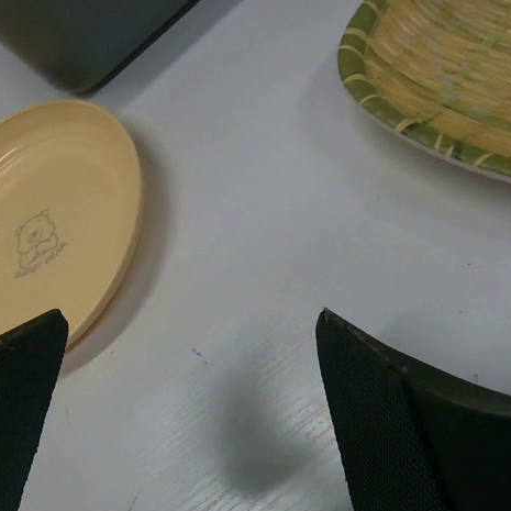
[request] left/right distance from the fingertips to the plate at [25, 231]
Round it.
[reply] left: 12cm
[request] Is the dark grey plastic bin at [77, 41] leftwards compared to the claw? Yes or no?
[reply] yes
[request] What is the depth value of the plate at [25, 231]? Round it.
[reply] 30cm
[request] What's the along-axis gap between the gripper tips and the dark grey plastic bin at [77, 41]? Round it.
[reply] 22cm
